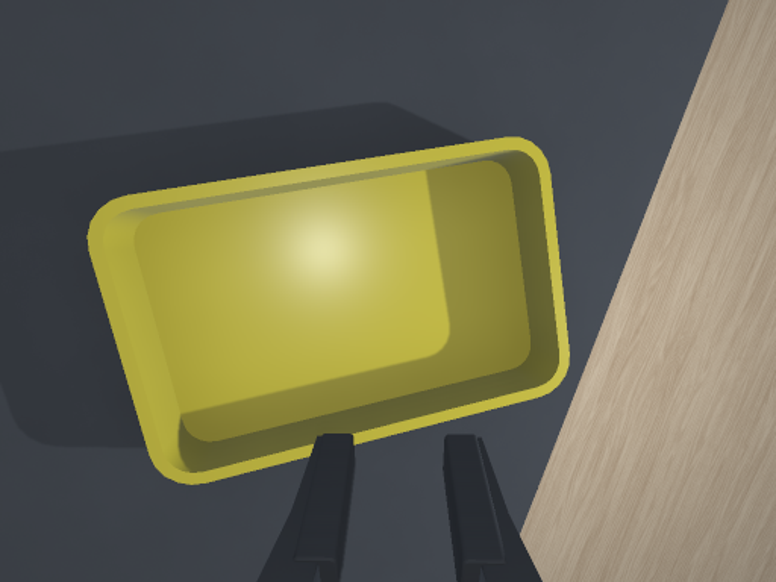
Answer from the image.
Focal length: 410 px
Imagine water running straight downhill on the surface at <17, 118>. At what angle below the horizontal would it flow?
0°.
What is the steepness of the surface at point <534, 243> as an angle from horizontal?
90°.
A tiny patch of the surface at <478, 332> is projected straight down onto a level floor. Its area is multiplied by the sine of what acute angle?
90°.
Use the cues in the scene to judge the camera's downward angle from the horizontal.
77°.
